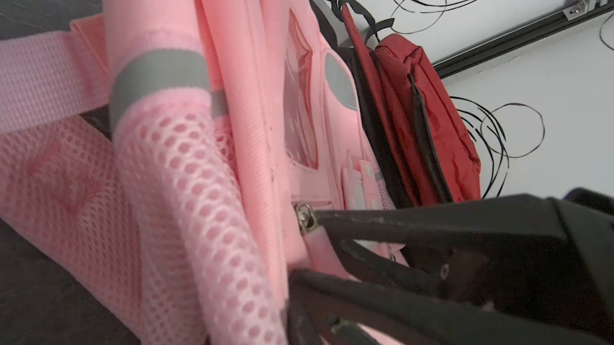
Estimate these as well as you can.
To reach the red bag at (426, 134), the hand has to go right.
Looking down the gripper's axis, the fingertips are behind the red bag at (426, 134) by 26.0 centimeters.
